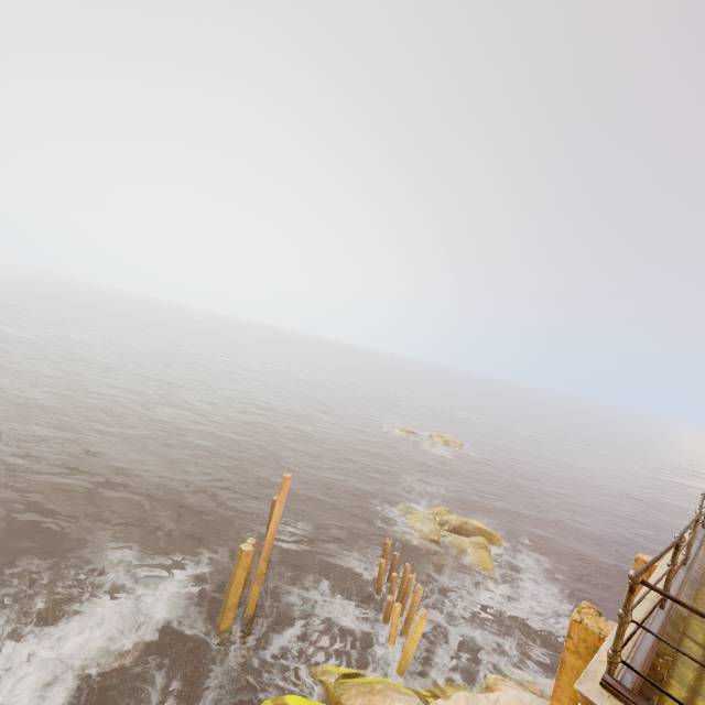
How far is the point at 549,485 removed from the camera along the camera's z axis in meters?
41.8

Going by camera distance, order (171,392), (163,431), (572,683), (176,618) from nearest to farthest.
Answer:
(572,683) < (176,618) < (163,431) < (171,392)

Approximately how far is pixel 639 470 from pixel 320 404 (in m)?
60.8

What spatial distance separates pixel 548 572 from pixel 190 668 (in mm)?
20911

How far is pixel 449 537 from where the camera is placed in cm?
2138

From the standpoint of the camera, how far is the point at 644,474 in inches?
2501

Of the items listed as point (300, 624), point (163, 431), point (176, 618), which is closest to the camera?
point (176, 618)

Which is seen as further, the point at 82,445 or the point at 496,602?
the point at 82,445

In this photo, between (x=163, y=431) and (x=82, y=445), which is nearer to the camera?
(x=82, y=445)

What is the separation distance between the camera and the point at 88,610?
38.8ft

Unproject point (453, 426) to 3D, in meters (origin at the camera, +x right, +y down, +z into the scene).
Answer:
(18.80, 13.87, 65.75)

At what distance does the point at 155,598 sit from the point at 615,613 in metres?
23.4

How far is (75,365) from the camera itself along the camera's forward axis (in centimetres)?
4569

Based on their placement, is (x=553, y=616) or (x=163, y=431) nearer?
(x=553, y=616)

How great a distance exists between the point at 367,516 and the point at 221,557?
1033cm

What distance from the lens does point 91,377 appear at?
41844mm

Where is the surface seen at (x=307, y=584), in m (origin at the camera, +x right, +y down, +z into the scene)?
(-2.04, 10.62, 16.14)

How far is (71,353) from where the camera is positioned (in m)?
52.1

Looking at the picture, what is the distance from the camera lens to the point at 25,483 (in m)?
18.7

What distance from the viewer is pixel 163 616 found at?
1261cm

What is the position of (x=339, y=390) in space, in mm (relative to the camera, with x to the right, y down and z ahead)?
(-2792, 8376, 77688)

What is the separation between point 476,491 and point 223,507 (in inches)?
933

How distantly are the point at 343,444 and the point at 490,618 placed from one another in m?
23.4
